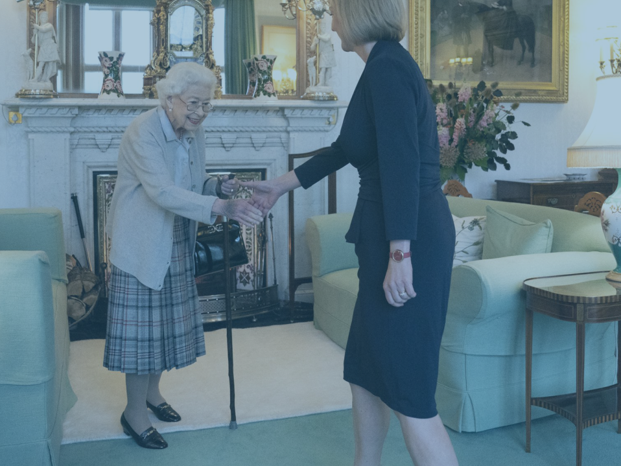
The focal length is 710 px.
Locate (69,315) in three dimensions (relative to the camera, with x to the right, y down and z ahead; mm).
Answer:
(-1463, 503, 4361)

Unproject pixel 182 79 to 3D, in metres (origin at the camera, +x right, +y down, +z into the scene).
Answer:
(-0.46, -0.55, 2.51)

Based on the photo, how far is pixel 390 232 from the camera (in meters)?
1.69

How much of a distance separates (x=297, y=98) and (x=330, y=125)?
311 millimetres

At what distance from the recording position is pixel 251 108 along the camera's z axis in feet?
16.1

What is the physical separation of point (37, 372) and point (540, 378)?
1.85 meters

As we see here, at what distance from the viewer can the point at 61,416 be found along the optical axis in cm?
275

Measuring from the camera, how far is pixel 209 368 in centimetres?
362

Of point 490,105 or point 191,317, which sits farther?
point 490,105

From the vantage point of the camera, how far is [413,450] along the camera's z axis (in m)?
1.81

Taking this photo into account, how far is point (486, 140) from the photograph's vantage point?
4.76 m

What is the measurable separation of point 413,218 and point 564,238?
172 centimetres

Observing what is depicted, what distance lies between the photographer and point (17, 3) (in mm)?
4600

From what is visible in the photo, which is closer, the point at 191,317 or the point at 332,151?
the point at 332,151

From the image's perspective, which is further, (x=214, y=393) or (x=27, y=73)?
(x=27, y=73)

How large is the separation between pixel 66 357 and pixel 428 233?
2.09m

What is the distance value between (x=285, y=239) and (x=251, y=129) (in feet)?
2.74

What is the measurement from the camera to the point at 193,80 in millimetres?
2510

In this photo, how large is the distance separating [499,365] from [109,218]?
5.27ft

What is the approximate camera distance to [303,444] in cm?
269

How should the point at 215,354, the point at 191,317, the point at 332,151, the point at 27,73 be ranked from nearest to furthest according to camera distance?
the point at 332,151 < the point at 191,317 < the point at 215,354 < the point at 27,73

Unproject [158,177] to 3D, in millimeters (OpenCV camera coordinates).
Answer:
(-528, -194, 2467)

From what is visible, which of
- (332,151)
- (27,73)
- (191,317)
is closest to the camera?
(332,151)
